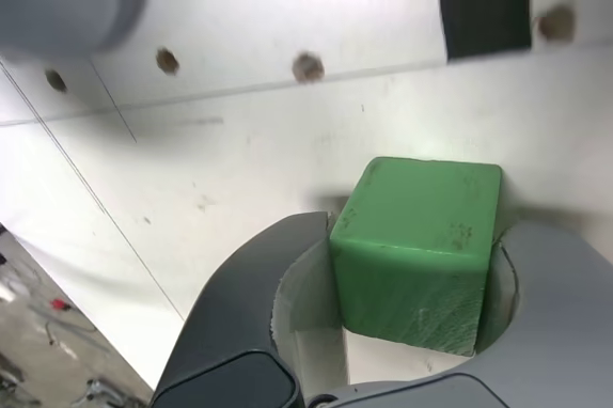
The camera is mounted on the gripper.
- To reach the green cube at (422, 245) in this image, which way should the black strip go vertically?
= down
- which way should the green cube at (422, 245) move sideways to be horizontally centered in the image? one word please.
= left
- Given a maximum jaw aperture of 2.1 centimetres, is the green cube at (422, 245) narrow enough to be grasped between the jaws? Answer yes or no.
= no
